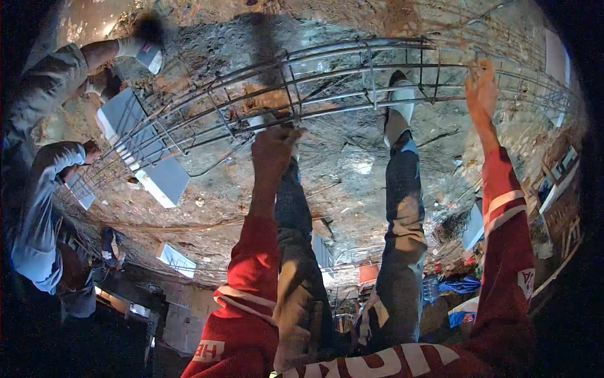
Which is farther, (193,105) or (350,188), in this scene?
(350,188)

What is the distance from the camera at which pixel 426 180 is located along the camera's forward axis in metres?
0.930

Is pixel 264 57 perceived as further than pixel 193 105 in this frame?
No

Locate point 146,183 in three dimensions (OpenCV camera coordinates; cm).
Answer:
(-73.0, 1.3, 71.7)

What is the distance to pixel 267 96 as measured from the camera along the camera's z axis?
2.189 ft

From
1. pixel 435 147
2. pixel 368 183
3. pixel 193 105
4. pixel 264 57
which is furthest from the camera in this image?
pixel 368 183

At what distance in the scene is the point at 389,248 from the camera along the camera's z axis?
1.418 ft

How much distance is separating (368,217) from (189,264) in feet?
6.465

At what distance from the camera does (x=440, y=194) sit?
0.989 m

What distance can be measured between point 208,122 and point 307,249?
0.622m

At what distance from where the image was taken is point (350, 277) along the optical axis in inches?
86.44

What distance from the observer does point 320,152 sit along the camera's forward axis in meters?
0.834

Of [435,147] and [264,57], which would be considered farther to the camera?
[435,147]

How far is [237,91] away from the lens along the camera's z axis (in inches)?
25.28

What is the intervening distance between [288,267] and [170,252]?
7.084 ft

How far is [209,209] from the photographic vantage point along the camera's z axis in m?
1.212

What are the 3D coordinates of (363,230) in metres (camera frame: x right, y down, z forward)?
(0.484, 0.363, 1.341)

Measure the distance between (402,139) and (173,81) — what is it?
0.876m

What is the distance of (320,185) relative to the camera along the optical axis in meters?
1.010

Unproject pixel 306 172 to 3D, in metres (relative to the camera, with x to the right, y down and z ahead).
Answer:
(0.040, -0.043, 0.923)

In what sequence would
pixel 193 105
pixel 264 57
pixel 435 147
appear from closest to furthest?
pixel 264 57 < pixel 193 105 < pixel 435 147

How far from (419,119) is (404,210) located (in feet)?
1.395

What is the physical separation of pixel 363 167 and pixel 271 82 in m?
0.565
